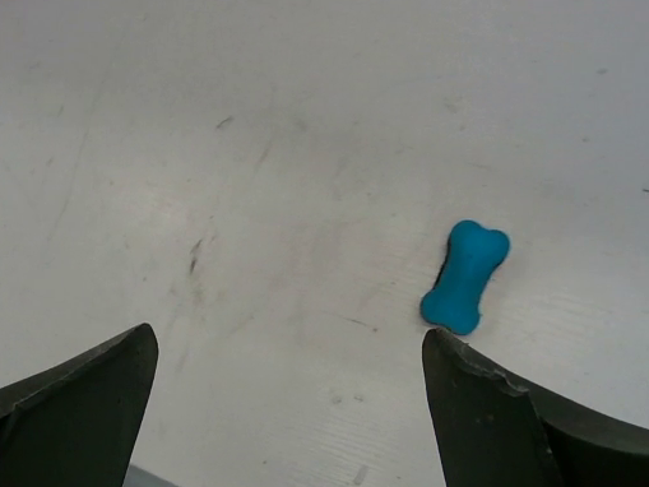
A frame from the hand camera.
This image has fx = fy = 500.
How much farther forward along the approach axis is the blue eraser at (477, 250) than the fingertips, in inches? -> 6
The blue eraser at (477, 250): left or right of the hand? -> right
